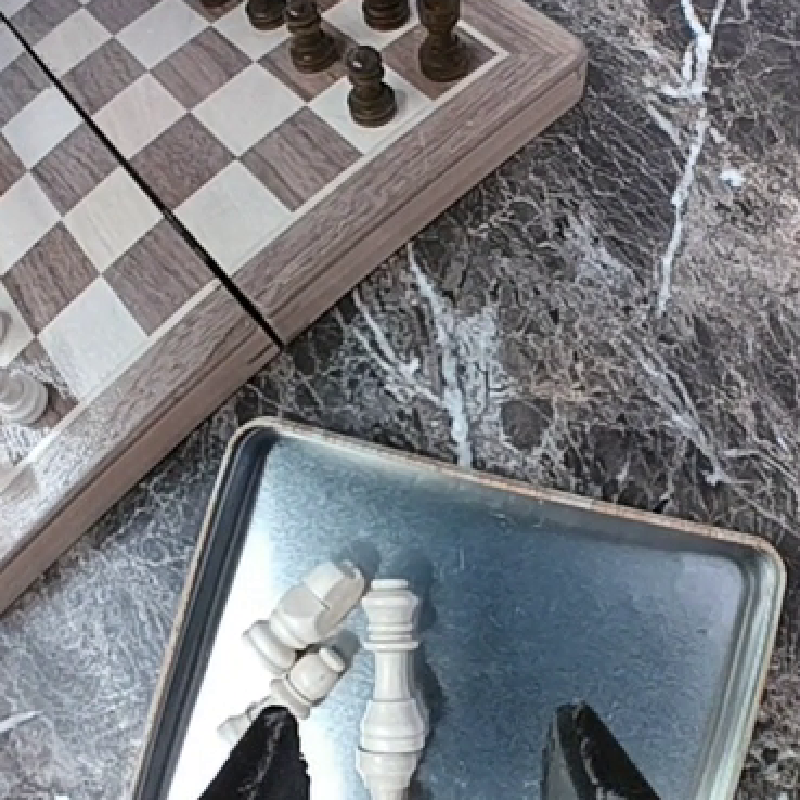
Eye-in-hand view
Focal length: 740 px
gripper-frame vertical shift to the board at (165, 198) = Up 3.7 centimeters
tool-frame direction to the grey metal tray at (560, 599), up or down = Down
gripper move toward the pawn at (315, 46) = Left 3.7 centimeters, then up 8.3 centimeters, then forward 19.3 centimeters
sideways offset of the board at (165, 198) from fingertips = Left 8.5 centimeters
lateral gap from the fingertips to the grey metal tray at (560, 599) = Right 3.9 centimeters
